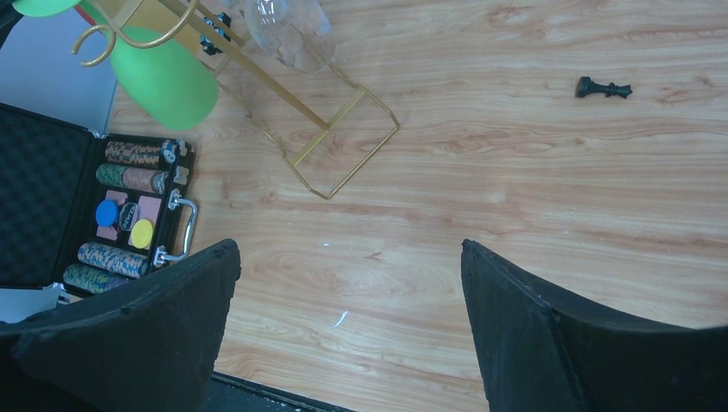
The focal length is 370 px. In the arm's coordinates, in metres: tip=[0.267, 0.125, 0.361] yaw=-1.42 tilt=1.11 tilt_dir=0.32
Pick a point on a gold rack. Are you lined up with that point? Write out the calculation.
Gold rack: pixel (231, 46)
Where the gripper would land if lowered straight down: (446, 270)
Offset right in the picture: about -0.149 m
Offset up in the picture: about 0.192 m
Picture right, in the arm's axes = (cos(yaw), sin(yaw)) = (cos(-1.42), sin(-1.42)) = (0.150, -0.989)
Picture up, in the arm's axes = (-sin(yaw), cos(yaw)) = (0.989, 0.150)
Move = offset right * picture right + offset up * picture up = -0.149 * (0.150, -0.989) + 0.192 * (0.989, 0.150) = (0.168, 0.176) m
Goal = tip + move = (0.267, 0.125) + (0.168, 0.176) = (0.435, 0.301) m
Length of the move = sqrt(0.168^2 + 0.176^2) = 0.243 m
Lined up (within 0.02 m)? 0.243 >= 0.02, so no
